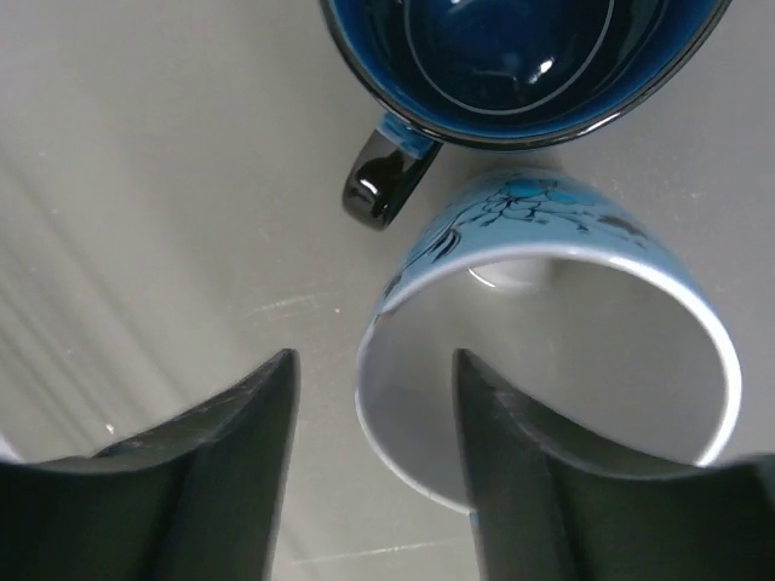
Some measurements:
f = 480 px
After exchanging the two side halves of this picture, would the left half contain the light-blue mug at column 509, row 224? yes
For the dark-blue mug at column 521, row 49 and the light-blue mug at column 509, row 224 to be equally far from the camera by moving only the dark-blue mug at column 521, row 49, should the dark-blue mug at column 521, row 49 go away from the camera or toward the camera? toward the camera
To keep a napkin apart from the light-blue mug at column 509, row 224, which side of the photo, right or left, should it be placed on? left
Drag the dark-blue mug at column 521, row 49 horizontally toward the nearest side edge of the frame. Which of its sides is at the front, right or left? right
